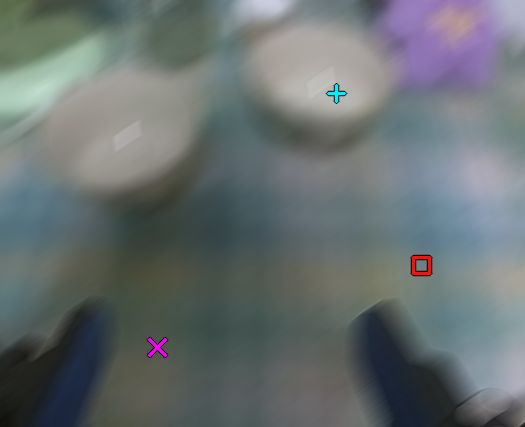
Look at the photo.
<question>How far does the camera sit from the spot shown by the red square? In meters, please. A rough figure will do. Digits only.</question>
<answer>0.34</answer>
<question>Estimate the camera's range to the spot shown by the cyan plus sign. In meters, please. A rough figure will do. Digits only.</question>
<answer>0.42</answer>
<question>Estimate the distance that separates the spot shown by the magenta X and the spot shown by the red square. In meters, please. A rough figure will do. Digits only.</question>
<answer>0.20</answer>
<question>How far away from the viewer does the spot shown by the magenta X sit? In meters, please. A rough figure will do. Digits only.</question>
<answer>0.31</answer>
